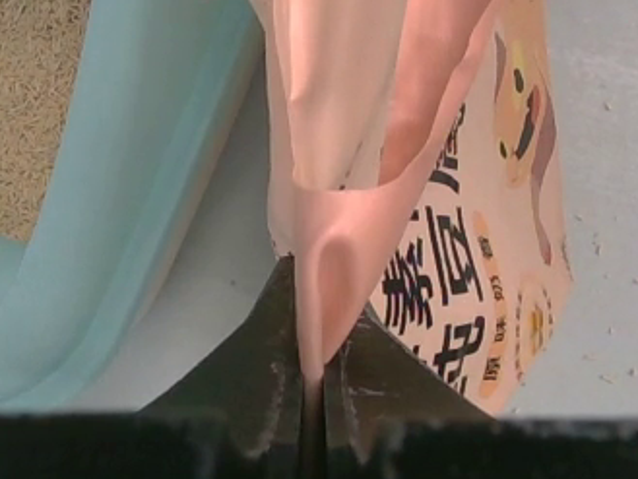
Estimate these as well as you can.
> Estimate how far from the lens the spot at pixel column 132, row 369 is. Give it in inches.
16.6 in
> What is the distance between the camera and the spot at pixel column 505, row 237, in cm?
23.2 cm
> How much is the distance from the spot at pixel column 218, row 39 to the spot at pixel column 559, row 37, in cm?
17.6 cm
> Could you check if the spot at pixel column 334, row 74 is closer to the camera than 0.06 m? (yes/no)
no
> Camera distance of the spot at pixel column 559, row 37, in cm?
37.3 cm
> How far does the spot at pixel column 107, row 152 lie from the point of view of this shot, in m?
0.294 m
